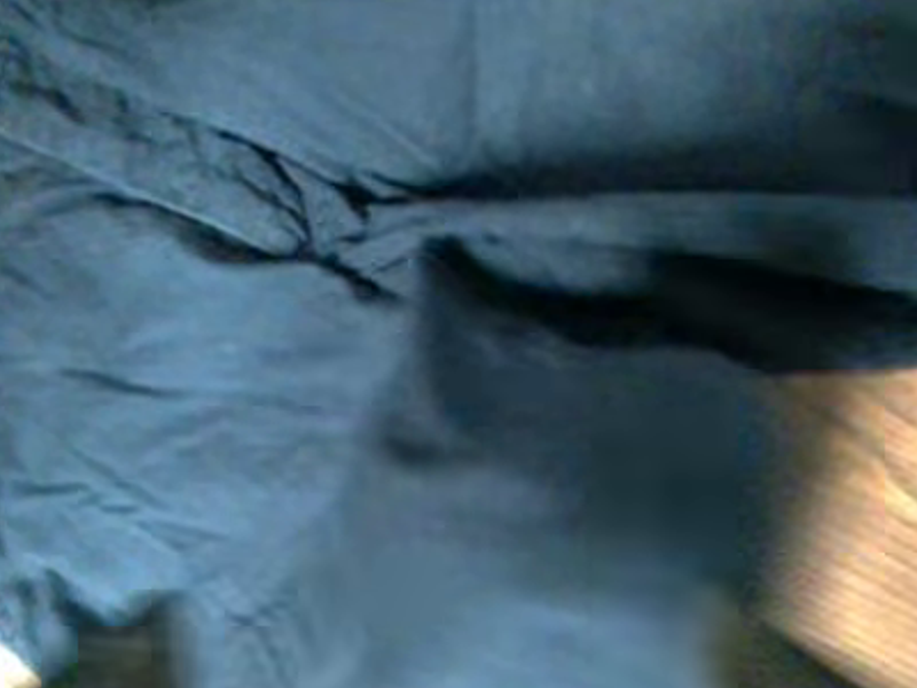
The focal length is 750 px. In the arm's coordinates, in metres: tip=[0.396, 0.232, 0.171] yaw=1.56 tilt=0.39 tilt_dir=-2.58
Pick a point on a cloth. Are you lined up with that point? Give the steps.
Cloth: pixel (349, 255)
Spot straight below the gripper: (543, 434)
Error right in the image ≈ -0.076 m
Error up in the image ≈ 0.060 m
Image right, in the arm's axes = (cos(yaw), sin(yaw)) = (cos(1.56), sin(1.56)) = (0.011, 1.000)
Image up, in the arm's axes = (-sin(yaw), cos(yaw)) = (-1.000, 0.011)
Move = error right * image right + error up * image up = -0.076 * (0.011, 1.000) + 0.060 * (-1.000, 0.011) = (-0.061, -0.075) m
Target = tip + move = (0.396, 0.232) + (-0.061, -0.075) = (0.335, 0.157) m
Distance to move = sqrt((-0.061)^2 + (-0.075)^2) = 0.097 m
Lined up (within 0.02 m)? 0.097 >= 0.02, so no
